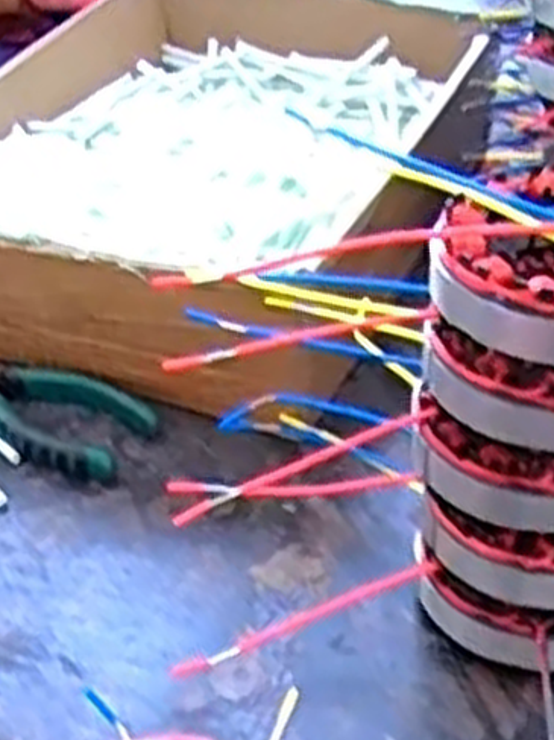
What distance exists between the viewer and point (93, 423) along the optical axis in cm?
56.9

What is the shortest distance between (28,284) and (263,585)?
0.599ft

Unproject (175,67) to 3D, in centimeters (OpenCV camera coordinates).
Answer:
(-6.4, -19.1, 76.7)

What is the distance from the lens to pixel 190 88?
0.752 metres

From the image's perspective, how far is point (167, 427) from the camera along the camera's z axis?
0.561 metres

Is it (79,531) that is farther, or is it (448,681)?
(79,531)

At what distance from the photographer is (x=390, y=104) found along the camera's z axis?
0.733m

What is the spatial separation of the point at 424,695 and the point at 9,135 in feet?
1.214

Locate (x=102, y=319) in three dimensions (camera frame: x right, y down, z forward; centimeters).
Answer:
(-8.0, -2.3, 55.7)

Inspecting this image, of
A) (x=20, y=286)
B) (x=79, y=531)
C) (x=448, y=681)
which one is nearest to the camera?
(x=448, y=681)

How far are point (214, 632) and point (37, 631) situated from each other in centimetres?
6.9

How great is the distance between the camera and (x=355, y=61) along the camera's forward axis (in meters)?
0.752

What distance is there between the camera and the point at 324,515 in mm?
523

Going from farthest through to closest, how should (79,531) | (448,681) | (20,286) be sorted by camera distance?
(20,286), (79,531), (448,681)

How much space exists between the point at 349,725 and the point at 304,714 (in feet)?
0.054

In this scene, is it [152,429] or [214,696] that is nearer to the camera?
[214,696]

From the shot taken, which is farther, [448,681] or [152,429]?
[152,429]

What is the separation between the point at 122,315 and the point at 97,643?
0.154 metres

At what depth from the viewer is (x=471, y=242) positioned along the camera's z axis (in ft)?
1.243

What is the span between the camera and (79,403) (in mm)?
578

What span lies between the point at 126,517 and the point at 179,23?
38.2 cm

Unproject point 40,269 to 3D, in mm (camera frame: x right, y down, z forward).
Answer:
(-108, -46, 551)

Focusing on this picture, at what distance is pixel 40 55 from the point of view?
2.242ft
